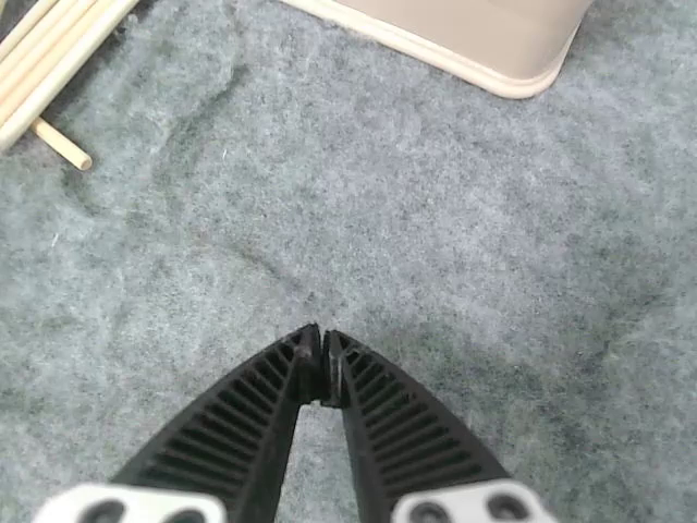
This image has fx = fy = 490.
closer one? pixel 34,452 / pixel 437,150
1: pixel 437,150
2: pixel 34,452
2
i need the depth for pixel 184,400
1: 324 mm
2: 150 mm
2
Of pixel 315,106 and pixel 84,348, which one is farther from the camera?
1: pixel 315,106
2: pixel 84,348
1
Please report the distance between the lens and pixel 602,245.
1: 100 mm
2: 296 mm
3: 172 mm
3
